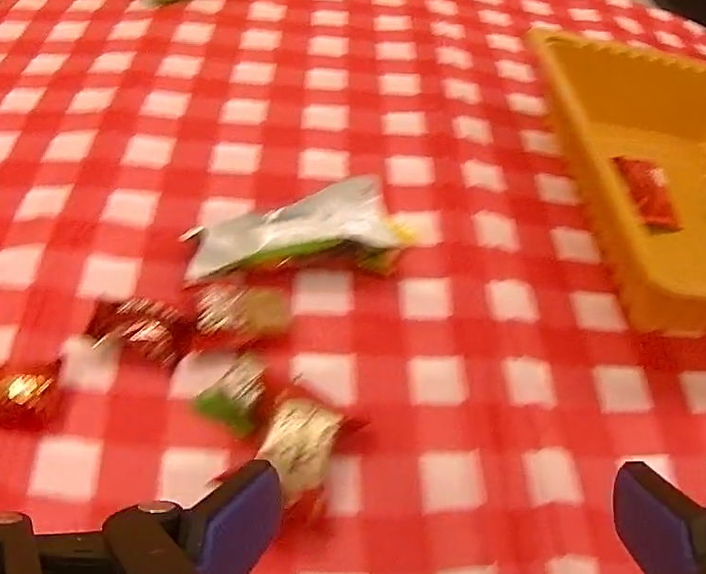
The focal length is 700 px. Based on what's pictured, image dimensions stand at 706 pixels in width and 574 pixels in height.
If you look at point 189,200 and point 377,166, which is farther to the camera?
point 377,166

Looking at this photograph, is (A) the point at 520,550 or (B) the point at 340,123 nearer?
(A) the point at 520,550

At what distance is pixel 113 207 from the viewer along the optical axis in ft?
1.281

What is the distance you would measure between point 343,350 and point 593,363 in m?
0.135

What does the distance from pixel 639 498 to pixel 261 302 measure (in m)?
0.239

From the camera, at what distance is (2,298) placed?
1.093 feet

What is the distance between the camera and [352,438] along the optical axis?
1.015 feet

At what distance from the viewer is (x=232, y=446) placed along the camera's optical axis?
29.9 cm

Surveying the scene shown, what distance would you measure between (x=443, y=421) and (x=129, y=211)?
0.214 metres

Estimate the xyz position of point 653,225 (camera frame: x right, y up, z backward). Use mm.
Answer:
(206, 44, -451)

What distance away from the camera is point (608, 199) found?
0.364 meters

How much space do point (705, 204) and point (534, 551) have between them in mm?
334

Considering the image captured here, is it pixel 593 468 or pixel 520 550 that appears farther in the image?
pixel 593 468

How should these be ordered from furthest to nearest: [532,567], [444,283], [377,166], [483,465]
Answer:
[377,166]
[444,283]
[483,465]
[532,567]

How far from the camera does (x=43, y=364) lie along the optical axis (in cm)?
29.8

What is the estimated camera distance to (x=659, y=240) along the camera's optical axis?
1.448 feet

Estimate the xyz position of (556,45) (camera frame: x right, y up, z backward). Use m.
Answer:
(0.151, 0.185, -0.495)

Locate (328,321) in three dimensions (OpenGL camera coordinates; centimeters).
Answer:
(-1.3, -1.7, -35.6)

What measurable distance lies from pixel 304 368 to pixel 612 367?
6.50 inches

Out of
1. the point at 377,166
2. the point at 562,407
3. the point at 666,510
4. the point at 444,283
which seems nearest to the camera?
the point at 666,510

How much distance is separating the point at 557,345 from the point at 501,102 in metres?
0.244

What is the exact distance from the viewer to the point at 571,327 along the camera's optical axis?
1.230ft

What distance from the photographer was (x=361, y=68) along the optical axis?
1.766 ft
